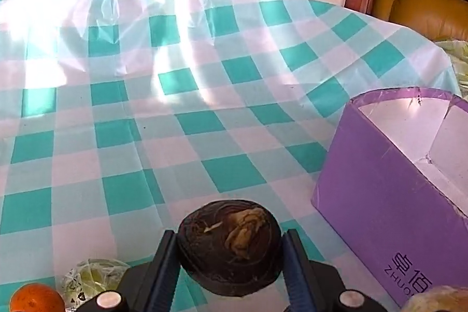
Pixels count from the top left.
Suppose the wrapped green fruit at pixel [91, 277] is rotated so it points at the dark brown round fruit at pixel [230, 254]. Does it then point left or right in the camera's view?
right
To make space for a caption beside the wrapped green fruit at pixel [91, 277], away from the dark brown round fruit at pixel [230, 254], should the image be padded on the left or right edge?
left
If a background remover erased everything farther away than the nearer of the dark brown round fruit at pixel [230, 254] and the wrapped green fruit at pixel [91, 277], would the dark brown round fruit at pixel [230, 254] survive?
yes
